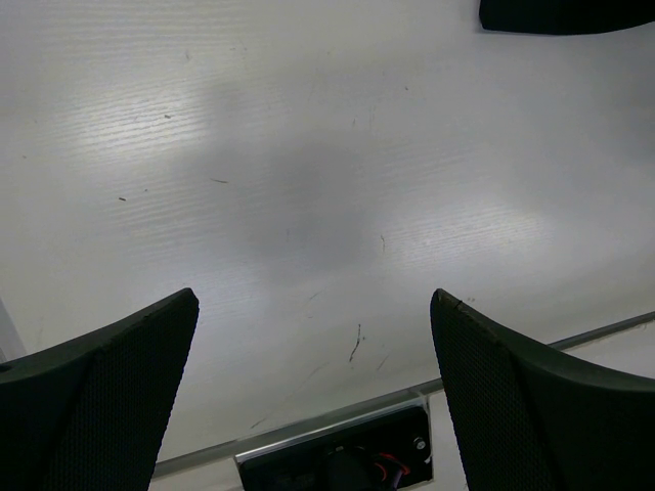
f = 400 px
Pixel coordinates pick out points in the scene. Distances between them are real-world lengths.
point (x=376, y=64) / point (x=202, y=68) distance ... 130 millimeters
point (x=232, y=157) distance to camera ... 306 millimeters
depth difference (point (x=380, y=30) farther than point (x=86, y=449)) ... 222 millimeters
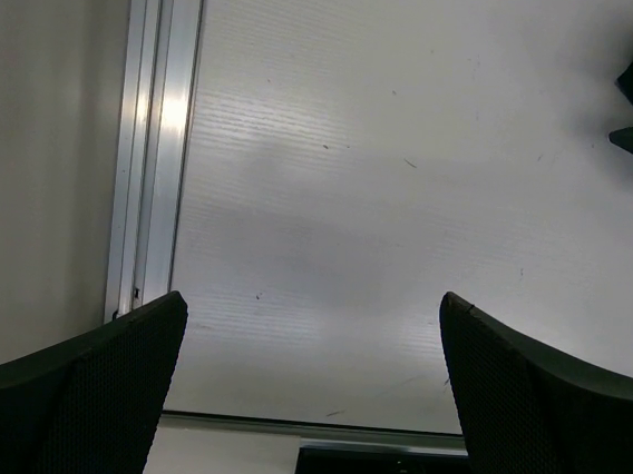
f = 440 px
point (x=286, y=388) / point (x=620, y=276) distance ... 330 millimeters
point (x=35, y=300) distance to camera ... 351 millimeters
